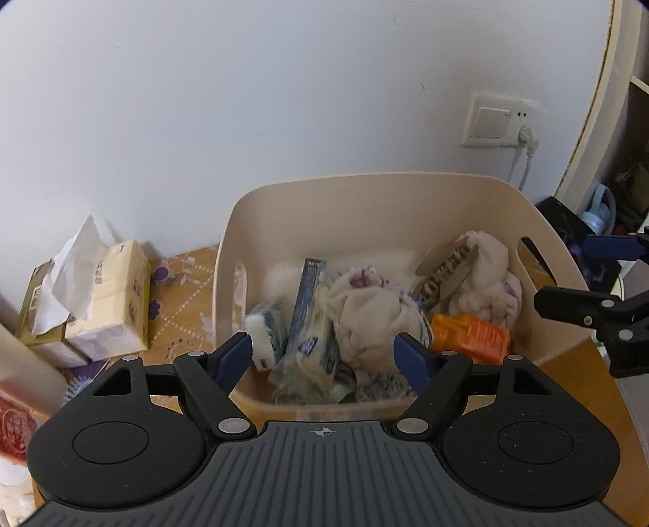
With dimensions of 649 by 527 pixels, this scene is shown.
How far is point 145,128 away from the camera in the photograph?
9.62 inches

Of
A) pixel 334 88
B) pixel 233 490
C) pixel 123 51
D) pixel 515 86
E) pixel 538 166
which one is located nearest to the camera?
pixel 233 490

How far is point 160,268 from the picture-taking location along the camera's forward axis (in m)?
0.359

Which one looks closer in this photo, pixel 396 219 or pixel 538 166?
pixel 396 219

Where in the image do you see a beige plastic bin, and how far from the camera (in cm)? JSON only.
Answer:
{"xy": [365, 199], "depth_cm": 29.4}

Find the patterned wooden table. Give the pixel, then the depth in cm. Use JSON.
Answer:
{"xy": [183, 291], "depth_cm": 33.7}

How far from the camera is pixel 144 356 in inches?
11.05

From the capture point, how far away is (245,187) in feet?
1.124

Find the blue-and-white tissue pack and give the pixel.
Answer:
[267,328]

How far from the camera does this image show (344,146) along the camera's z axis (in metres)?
0.342

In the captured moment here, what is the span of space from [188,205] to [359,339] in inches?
10.12

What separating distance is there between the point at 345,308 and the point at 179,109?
24.5cm

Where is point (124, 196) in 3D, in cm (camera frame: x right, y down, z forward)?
(-22.8, -8.1, 28.7)

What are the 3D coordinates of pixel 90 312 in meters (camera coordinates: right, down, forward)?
(-0.235, 0.046, 0.237)

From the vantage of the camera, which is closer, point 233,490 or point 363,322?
point 233,490

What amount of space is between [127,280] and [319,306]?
0.205m

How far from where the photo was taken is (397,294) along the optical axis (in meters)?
0.229

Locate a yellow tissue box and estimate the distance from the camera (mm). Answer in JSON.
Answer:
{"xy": [100, 295], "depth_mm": 248}

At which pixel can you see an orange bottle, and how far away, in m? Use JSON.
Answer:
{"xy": [471, 336], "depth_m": 0.235}

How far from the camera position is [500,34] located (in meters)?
0.258

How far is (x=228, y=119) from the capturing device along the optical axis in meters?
0.273

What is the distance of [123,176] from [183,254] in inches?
5.46
